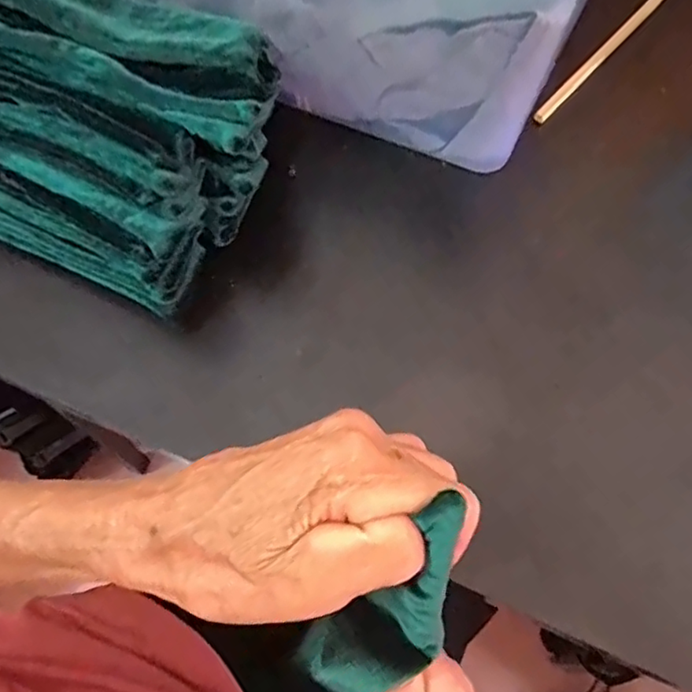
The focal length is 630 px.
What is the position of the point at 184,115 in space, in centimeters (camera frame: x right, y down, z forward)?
(-7.5, -10.5, 31.6)

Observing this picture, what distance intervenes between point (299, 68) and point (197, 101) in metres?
0.079

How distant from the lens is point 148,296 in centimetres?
32.9

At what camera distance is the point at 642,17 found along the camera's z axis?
0.432 metres

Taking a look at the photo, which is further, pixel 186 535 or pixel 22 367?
pixel 22 367

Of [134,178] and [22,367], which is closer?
[134,178]

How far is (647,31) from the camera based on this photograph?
1.408 feet

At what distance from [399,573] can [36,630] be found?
30.7 centimetres

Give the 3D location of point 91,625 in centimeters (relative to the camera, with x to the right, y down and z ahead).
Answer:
(-16.5, 18.3, 39.0)

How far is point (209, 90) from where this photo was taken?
1.042ft

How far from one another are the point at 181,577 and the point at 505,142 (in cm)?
28.8

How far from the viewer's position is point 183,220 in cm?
30.0

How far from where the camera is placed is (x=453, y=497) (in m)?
0.181

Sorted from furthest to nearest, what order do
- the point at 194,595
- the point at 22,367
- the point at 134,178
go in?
the point at 22,367 → the point at 134,178 → the point at 194,595

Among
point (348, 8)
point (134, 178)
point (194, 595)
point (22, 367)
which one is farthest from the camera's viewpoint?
point (22, 367)

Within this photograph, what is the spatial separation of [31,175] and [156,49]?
8.4 cm

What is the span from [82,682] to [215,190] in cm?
28.5

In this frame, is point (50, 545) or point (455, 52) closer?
point (50, 545)

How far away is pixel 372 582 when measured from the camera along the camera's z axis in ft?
0.599

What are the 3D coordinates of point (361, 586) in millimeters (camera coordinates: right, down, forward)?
(5, 74, 182)

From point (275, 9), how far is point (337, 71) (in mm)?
41

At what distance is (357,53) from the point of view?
34.3 cm

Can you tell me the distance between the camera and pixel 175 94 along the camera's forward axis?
322 mm
